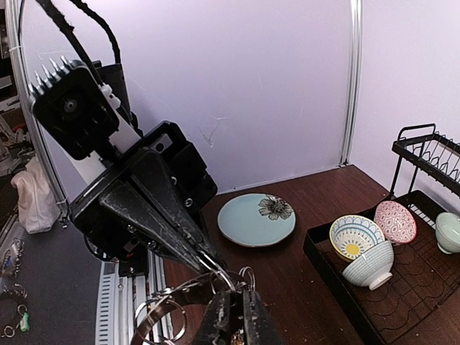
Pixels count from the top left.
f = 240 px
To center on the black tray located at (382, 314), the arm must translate right.
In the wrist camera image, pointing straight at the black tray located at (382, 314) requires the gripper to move down.
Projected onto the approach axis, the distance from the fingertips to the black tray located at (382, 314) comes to 5.4 inches.
